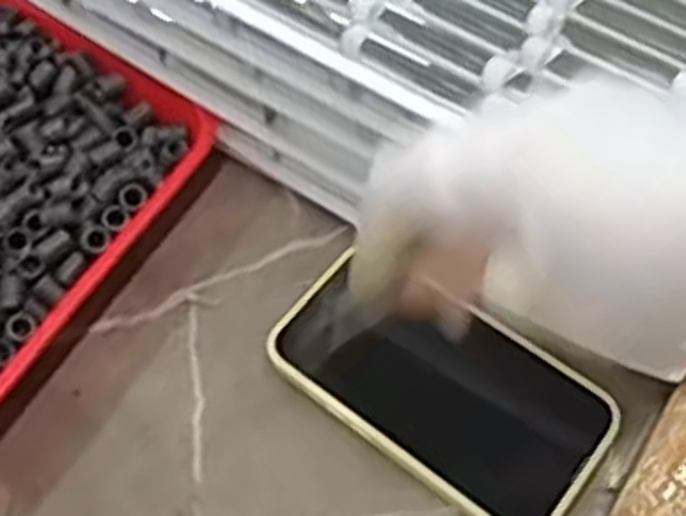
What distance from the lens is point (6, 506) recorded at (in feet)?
1.536

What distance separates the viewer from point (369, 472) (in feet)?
1.492

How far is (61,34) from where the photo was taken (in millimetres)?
539

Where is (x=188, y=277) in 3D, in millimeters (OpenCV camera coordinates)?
(-73, 8, 516)

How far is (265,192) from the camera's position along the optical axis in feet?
1.761

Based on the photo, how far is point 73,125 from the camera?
0.510m

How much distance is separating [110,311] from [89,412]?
0.176ft

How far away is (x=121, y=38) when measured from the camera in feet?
1.678

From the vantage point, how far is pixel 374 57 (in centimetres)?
40.3

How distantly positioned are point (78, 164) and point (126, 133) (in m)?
0.030

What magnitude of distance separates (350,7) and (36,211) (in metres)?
0.181

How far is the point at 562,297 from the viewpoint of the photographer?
257 mm

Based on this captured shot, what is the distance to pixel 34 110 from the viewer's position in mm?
515

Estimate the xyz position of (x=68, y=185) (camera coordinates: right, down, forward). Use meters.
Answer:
(-0.127, -0.036, 0.500)

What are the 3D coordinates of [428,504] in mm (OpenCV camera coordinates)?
(37, 102, 446)

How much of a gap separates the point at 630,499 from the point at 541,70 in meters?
0.177
